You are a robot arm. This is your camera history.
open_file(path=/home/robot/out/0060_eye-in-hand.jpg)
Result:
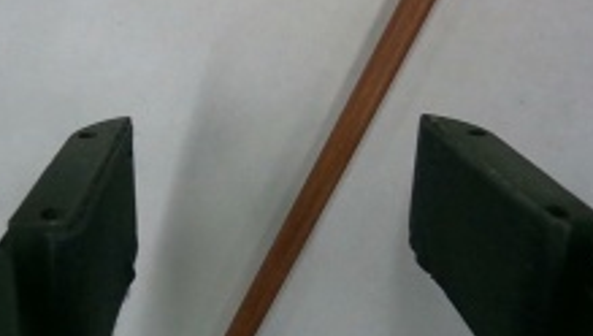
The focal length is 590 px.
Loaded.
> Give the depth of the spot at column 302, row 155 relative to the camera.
about 13.8cm
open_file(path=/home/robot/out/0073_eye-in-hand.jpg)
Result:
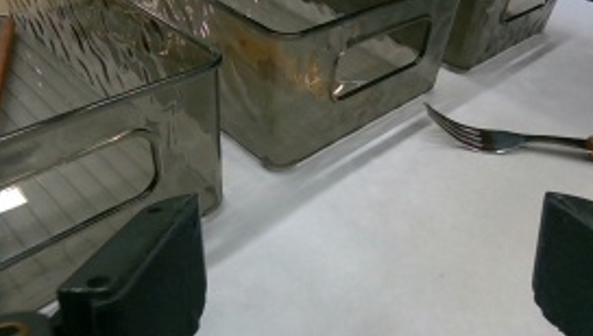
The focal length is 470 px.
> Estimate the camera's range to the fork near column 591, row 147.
about 27.1cm
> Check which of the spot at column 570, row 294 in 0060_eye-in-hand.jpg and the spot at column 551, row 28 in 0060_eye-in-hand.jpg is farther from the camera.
the spot at column 551, row 28 in 0060_eye-in-hand.jpg
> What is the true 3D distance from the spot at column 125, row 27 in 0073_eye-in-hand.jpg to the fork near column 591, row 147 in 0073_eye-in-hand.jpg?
about 26.6cm
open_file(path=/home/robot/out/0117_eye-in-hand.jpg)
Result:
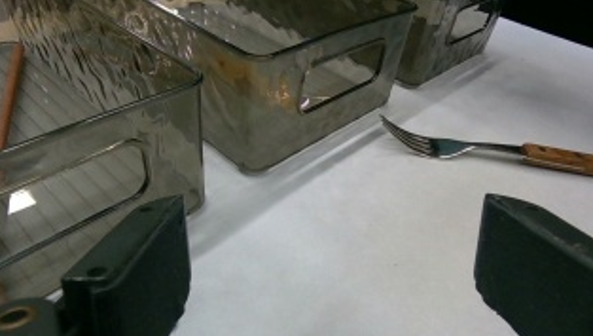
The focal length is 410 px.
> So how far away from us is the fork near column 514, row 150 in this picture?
about 28.6cm
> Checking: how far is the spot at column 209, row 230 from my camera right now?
about 21.5cm
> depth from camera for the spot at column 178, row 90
about 17.3cm
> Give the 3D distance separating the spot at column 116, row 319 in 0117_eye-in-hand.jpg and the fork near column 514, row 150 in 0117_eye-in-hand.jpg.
about 28.8cm
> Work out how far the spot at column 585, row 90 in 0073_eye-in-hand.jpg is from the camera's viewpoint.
about 34.8cm
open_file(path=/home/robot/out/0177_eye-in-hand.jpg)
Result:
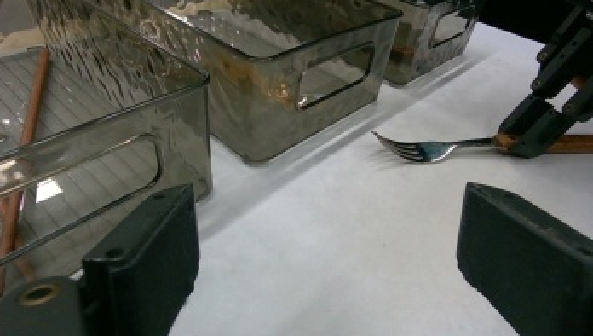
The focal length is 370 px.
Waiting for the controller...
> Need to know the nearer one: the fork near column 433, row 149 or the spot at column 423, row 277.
the spot at column 423, row 277
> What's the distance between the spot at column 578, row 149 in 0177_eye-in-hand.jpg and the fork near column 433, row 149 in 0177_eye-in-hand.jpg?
about 12.7cm
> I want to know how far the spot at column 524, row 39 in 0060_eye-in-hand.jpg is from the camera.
about 13.9cm
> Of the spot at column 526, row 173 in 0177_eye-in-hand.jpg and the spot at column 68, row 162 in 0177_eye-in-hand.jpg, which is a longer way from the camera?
the spot at column 526, row 173 in 0177_eye-in-hand.jpg
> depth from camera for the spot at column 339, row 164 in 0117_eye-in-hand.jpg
about 26.9cm
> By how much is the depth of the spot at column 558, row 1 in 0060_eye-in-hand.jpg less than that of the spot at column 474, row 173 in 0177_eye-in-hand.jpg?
12.9cm
